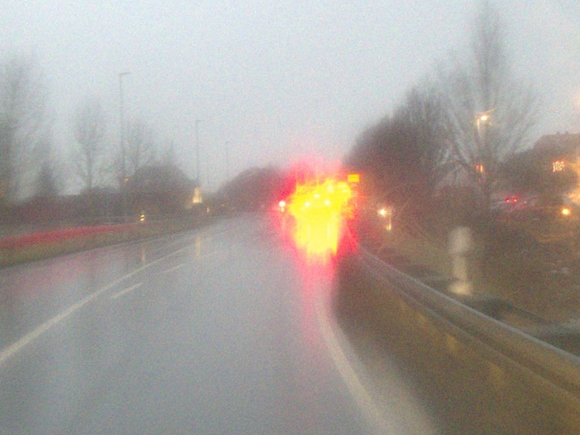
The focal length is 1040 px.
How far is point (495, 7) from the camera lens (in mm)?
25236

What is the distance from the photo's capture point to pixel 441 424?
24.9 feet

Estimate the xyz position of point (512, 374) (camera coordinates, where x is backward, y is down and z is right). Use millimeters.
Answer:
(-8532, 1200, 1783)

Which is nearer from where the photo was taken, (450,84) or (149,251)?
(450,84)

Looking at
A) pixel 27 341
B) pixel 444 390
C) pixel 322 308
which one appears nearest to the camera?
pixel 444 390

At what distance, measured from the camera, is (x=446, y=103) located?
2488 centimetres

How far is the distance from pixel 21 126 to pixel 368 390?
112 ft

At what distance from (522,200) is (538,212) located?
17 centimetres

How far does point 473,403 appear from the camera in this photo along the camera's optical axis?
839 cm

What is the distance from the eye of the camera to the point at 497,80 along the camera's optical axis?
80.4 ft

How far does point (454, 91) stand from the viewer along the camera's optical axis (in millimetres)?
24443

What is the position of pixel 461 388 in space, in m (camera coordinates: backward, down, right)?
(-8.99, 1.39, 1.45)

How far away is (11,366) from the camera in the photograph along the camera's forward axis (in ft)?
31.7

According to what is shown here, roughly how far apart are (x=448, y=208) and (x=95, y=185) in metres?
48.4

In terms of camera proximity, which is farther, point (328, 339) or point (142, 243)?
point (142, 243)

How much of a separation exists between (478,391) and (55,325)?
20.2 ft

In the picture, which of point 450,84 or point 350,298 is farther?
point 450,84

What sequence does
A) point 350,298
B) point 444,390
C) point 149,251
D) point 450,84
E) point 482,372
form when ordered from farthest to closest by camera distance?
point 149,251
point 450,84
point 350,298
point 482,372
point 444,390

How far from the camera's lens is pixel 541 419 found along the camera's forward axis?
804 centimetres

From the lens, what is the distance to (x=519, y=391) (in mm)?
8911

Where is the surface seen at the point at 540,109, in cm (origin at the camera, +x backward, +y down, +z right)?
(-2474, -241, 583)

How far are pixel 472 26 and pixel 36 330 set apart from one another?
52.8ft

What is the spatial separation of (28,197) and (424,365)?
33089 mm
